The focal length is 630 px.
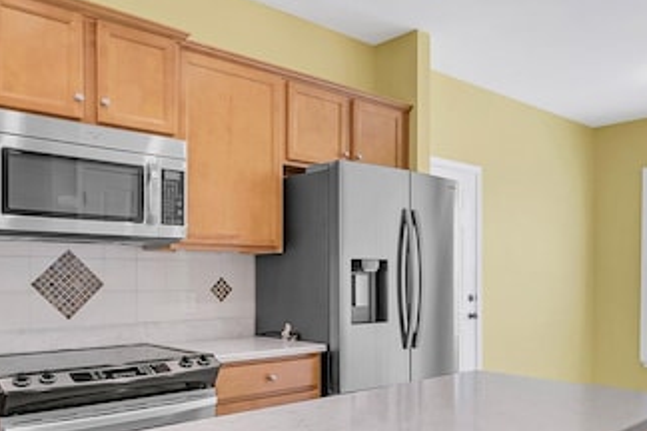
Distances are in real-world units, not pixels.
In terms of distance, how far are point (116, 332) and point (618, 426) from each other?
240 centimetres

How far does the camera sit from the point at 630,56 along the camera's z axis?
177 inches

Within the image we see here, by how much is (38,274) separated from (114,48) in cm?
104

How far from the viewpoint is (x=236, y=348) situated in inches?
116

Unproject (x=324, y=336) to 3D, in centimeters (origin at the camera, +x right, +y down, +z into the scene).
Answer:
(1, 62, 312)

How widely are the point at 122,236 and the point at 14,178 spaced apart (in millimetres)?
469

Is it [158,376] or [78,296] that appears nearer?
[158,376]

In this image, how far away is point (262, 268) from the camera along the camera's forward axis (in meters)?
3.57

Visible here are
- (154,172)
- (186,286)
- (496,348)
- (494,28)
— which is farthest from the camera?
(496,348)

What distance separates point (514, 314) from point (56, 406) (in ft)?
13.4

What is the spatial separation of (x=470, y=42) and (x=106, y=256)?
2.72 meters

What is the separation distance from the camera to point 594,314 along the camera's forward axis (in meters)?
6.26

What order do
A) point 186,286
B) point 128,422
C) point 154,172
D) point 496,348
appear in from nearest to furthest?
point 128,422, point 154,172, point 186,286, point 496,348

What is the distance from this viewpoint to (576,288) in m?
6.07

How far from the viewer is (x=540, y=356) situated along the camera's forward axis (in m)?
5.51

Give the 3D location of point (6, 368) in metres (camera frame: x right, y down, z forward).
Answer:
(-1.16, 0.56, 2.28)

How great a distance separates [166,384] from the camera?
7.95 ft

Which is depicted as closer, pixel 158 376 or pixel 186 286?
pixel 158 376

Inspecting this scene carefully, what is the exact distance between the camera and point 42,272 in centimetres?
286

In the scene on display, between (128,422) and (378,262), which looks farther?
(378,262)

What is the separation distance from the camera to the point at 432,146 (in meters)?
4.76

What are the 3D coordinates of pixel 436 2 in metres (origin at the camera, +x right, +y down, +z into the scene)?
(0.65, -1.19, 3.74)

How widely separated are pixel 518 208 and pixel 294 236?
109 inches
